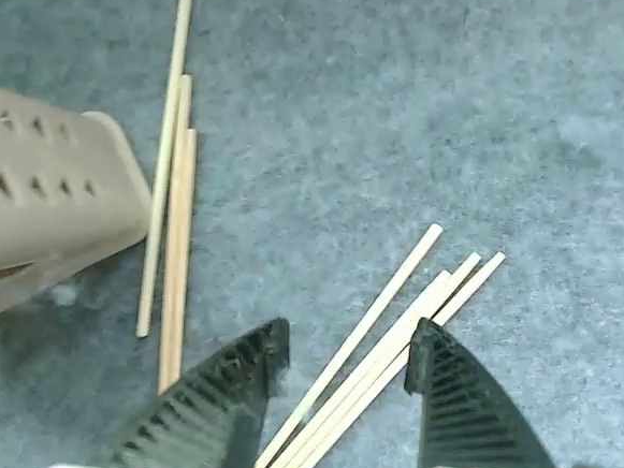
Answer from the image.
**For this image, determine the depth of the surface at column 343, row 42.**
23.4 centimeters

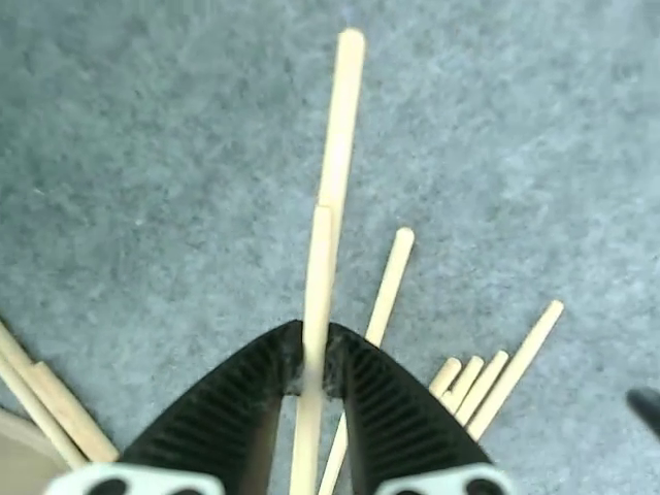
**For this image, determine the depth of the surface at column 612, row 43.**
12.7 centimeters

